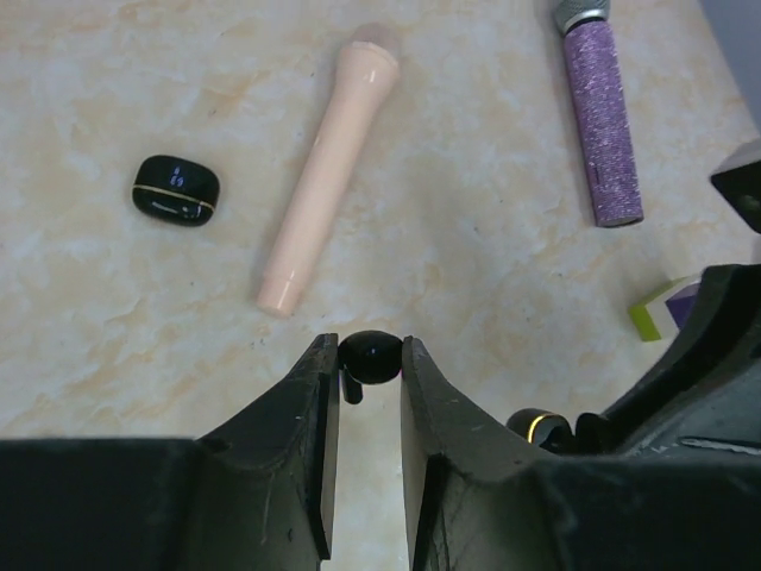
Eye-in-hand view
[INFO] more distant of the purple glittery stick / the peach-coloured handle: purple glittery stick
[INFO] the charging case physical width (mm): 53
[INFO] the charging case depth (mm): 334
